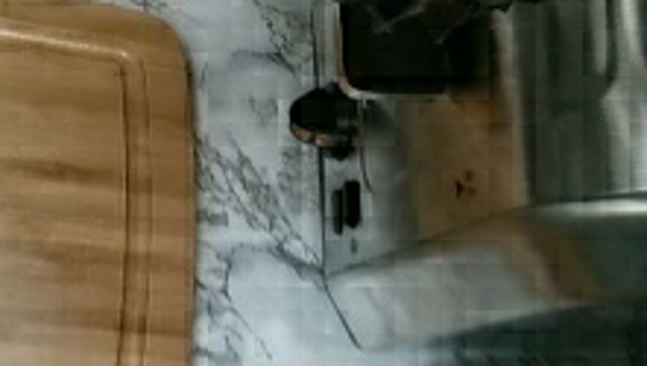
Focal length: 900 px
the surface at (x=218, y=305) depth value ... 35.0 centimeters
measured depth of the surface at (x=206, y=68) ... 36.9 centimeters
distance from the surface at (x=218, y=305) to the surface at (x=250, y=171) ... 5.6 centimeters
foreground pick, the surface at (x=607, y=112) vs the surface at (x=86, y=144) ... the surface at (x=607, y=112)
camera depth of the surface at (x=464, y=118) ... 23.3 centimeters
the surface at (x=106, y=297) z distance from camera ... 32.2 centimeters
